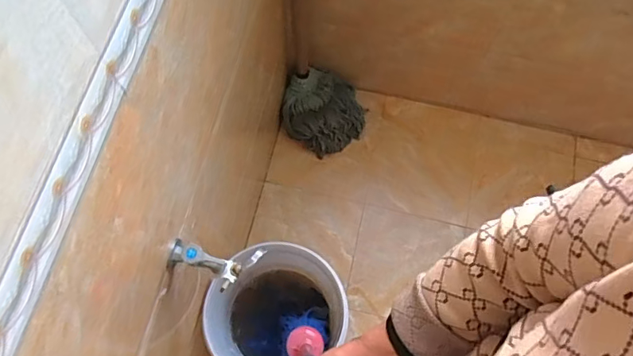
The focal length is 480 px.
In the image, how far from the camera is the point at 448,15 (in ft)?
3.629

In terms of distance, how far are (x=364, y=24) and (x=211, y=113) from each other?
0.600 metres

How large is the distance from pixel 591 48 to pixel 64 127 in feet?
3.568

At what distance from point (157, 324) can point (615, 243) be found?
2.134 feet

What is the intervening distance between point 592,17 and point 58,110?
101.2 cm

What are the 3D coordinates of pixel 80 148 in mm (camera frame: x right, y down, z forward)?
(-210, -27, 424)

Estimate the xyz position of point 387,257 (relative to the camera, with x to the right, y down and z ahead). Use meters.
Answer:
(0.197, 0.219, 1.319)

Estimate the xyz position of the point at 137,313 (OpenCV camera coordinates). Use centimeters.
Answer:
(-23.8, 18.1, 63.4)

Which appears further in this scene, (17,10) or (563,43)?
(563,43)

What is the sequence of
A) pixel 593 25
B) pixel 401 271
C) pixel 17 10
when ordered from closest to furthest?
pixel 17 10
pixel 593 25
pixel 401 271

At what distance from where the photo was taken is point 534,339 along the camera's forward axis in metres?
0.293

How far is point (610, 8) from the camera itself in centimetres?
94.0

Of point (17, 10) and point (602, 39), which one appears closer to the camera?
point (17, 10)

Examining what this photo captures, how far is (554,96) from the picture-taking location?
4.102ft

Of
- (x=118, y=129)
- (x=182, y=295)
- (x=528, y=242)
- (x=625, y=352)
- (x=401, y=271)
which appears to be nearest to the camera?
(x=625, y=352)

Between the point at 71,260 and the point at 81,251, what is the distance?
15 millimetres

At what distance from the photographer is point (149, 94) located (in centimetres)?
54.4

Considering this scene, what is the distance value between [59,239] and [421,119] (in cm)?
117.3

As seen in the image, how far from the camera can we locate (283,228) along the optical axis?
1.341 metres

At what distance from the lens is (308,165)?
1401 mm

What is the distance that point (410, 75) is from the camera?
1.337m

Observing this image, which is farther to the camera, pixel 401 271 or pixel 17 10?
pixel 401 271

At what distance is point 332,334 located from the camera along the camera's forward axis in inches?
42.43
